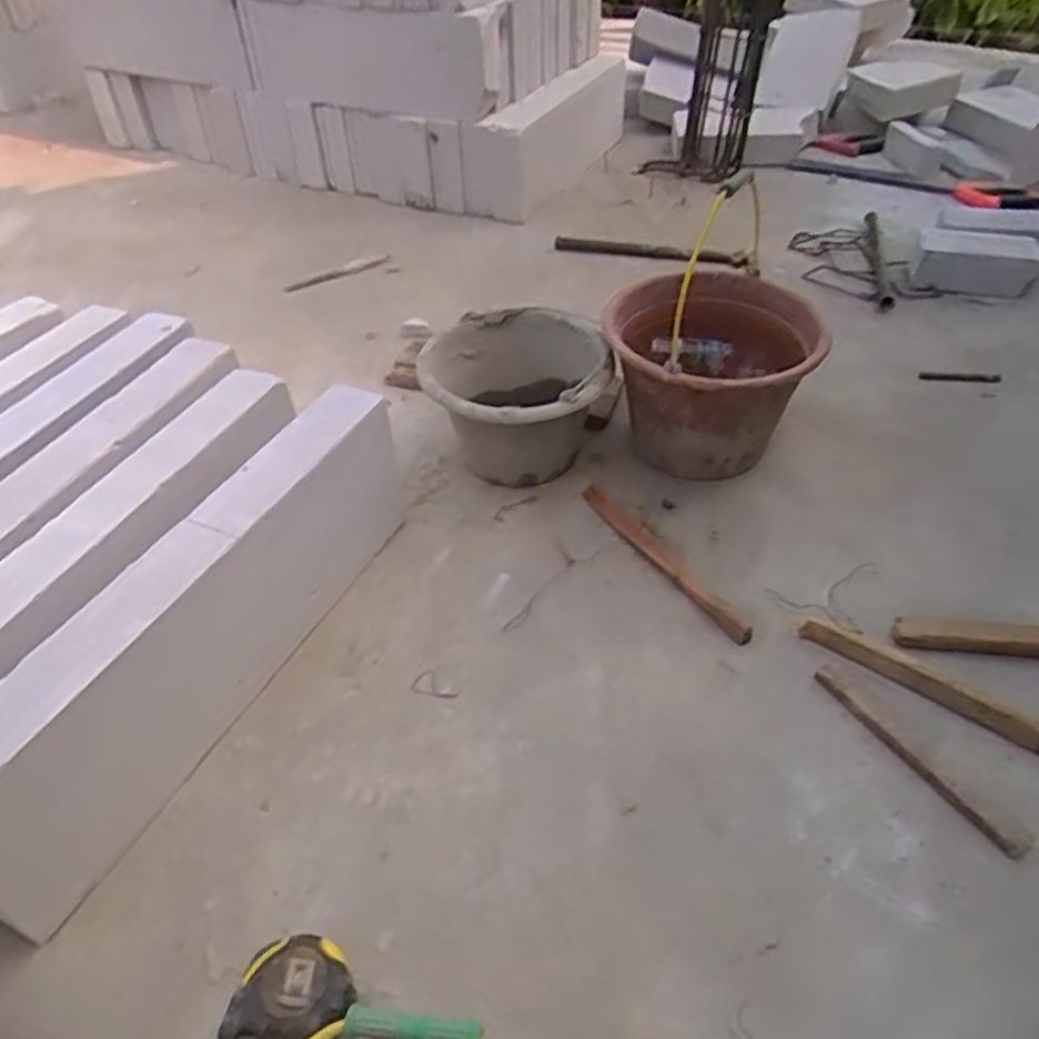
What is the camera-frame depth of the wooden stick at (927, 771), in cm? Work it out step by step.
Edge pixels: (821, 668), (1027, 853)
True span across the view ≈ 26.6 cm
Apparent span = √((1027 - 821)² + (853 - 668)²) = 277 px
Focal length ≈ 810 px
Depth = focal length × true span / apparent span = 810 × 26.6 / 277 = 77.8 cm
